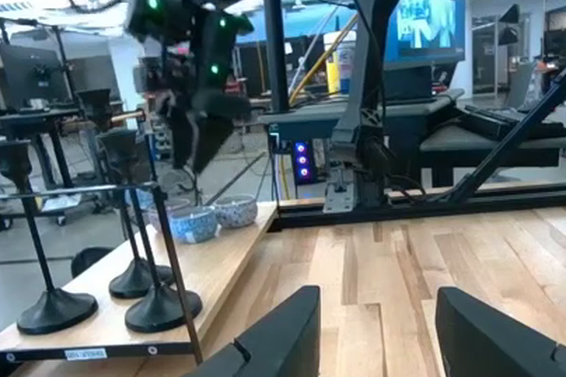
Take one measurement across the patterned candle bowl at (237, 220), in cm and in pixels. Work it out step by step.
Actual size ≈ 8.1 cm
Edges: (215, 211), (257, 211)
Size in the image = 257 − 215 = 42 px
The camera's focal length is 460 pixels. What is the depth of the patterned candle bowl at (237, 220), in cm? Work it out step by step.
Distance = focal length × actual size ÷ size in the image = 460 × 8.1 ÷ 42 = 88.7 cm
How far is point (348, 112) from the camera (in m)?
0.774
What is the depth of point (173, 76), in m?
0.558
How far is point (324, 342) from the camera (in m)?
0.520
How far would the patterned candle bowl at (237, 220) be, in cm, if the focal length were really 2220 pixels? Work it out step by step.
Distance = focal length × actual size ÷ size in the image = 2220 × 8.1 ÷ 42 = 428.1 cm
